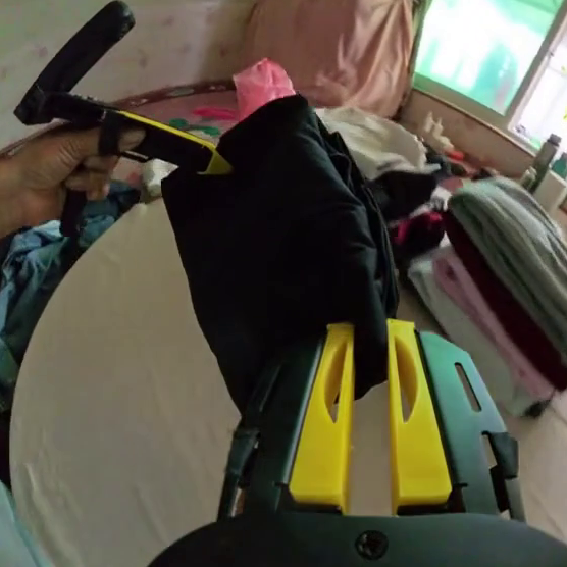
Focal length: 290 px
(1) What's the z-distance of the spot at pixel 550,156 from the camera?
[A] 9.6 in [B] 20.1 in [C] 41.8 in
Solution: [C]
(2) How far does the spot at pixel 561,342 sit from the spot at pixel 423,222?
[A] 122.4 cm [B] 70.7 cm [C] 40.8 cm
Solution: [C]
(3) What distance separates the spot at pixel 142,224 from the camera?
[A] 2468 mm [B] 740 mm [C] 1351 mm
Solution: [B]
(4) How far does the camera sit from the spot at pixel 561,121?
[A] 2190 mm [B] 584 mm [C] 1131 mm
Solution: [C]
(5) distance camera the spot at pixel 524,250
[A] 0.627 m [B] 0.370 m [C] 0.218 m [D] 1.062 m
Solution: [B]
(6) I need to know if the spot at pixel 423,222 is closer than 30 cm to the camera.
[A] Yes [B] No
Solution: [B]
